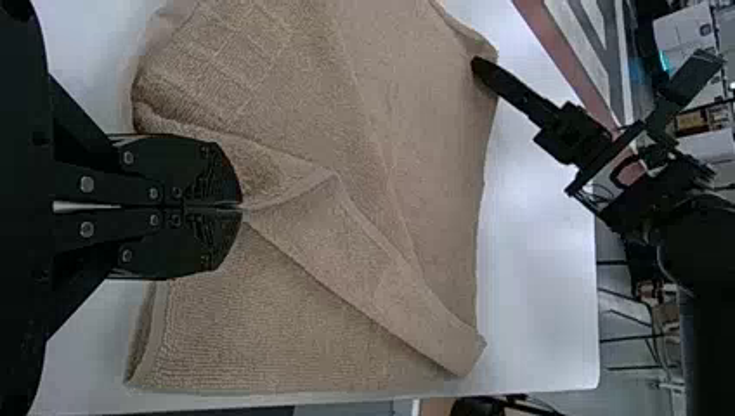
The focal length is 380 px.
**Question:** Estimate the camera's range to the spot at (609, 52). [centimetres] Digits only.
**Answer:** 509.0

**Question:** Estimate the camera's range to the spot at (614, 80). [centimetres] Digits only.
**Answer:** 510.0

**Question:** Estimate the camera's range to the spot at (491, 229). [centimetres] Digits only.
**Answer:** 51.7

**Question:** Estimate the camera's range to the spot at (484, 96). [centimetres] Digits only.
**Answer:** 52.6

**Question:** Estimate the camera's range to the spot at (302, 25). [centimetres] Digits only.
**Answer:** 30.7

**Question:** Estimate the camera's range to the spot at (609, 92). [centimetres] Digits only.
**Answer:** 479.1

